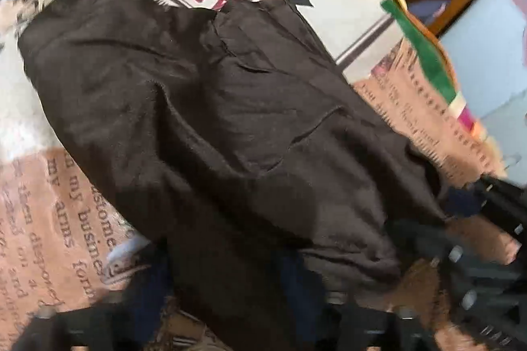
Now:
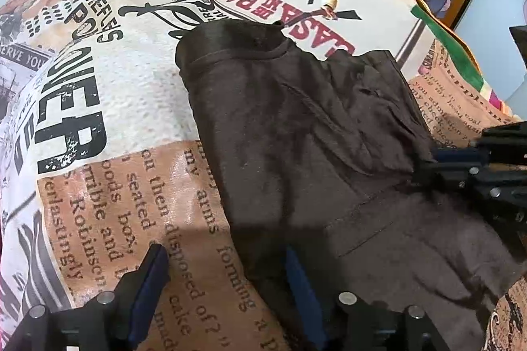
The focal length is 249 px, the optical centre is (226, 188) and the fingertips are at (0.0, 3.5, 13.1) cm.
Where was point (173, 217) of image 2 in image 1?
[36, 226]
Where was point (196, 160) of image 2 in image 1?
[58, 170]
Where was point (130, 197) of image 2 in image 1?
[3, 204]
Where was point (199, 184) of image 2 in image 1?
[59, 195]
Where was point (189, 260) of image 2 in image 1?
[50, 271]
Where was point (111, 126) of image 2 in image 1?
out of view
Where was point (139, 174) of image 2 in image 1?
[10, 183]
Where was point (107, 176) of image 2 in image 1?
out of view
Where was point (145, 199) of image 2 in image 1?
[14, 207]
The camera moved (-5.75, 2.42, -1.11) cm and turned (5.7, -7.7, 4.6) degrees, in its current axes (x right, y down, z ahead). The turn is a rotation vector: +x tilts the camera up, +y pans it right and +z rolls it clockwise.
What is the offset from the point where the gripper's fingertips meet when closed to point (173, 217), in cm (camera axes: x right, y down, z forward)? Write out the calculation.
Match in image 1: (36, 226)
Lens distortion: too large to triangulate
Depth by eye ≈ 12.0 cm
Right of the camera = (x - centre x) * depth / focal length = (173 - 226) * 12.0 / 249 = -2.6 cm
Down from the camera = (y - centre y) * depth / focal length = (217 - 188) * 12.0 / 249 = 1.4 cm
Offset = (right, down, depth) - fingertips = (-2.6, 1.4, 12.0) - (0.0, 3.5, 13.1) = (-2.6, -2.1, -1.1) cm
Between the fingers? no
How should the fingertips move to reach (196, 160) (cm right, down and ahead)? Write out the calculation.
Match in image 1: (58, 170)
Lens distortion: too large to triangulate
Depth by eye ≈ 13.4 cm
Right of the camera = (x - centre x) * depth / focal length = (196 - 226) * 13.4 / 249 = -1.6 cm
Down from the camera = (y - centre y) * depth / focal length = (160 - 188) * 13.4 / 249 = -1.5 cm
Offset = (right, down, depth) - fingertips = (-1.6, -1.5, 13.4) - (0.0, 3.5, 13.1) = (-1.6, -5.0, 0.3) cm
Between the fingers? no
